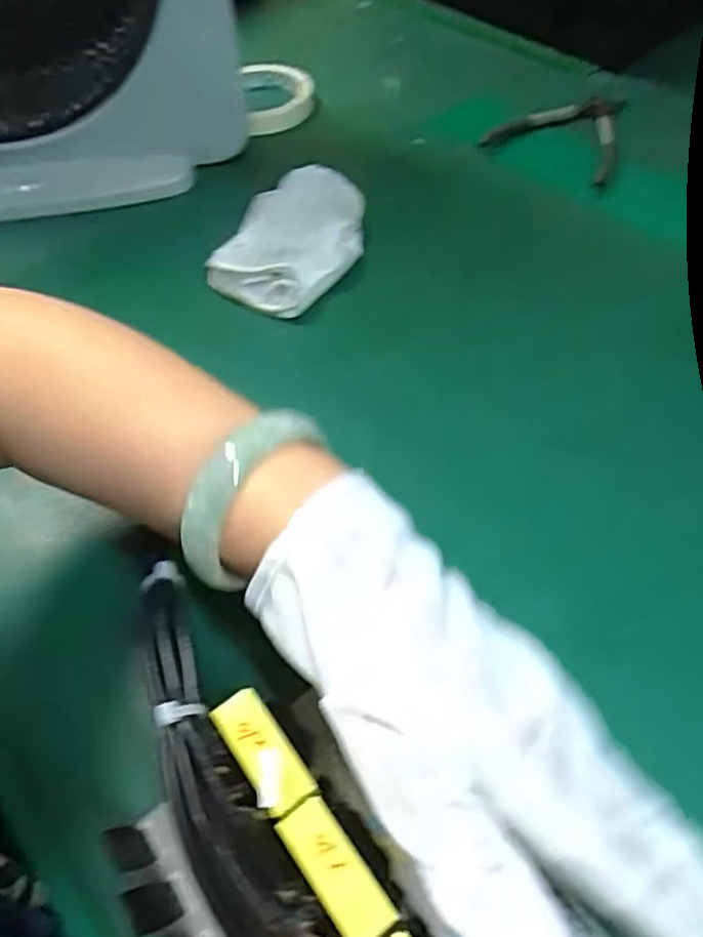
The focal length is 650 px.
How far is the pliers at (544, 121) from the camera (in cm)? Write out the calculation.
Edges: (476, 144), (616, 144)
Actual span across the line of sight ≈ 11.9 cm
Span in the image = 616 - 476 = 140 px
Depth = focal length · actual span / span in the image = 650 · 11.9 / 140 = 55.2 cm
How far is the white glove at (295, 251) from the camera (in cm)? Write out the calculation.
Edges: (345, 177), (247, 307)
Actual span across the line of sight ≈ 11.8 cm
Span in the image = √((345 - 247)² + (307 - 177)²) = 163 px
Depth = focal length · actual span / span in the image = 650 · 11.8 / 163 = 47.1 cm
